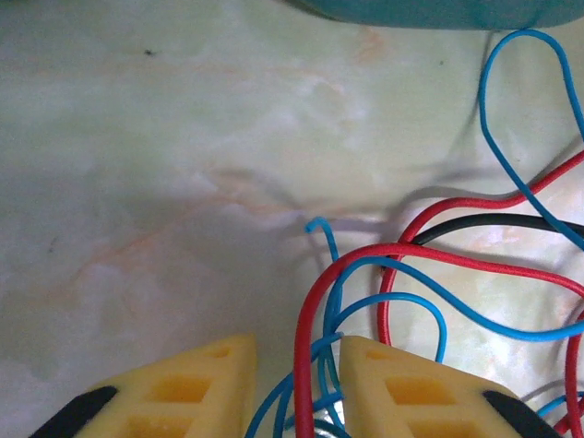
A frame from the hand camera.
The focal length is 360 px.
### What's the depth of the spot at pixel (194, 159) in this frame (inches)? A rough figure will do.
4

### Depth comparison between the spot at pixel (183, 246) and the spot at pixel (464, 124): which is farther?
spot at pixel (464, 124)

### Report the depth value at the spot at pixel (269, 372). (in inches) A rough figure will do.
4

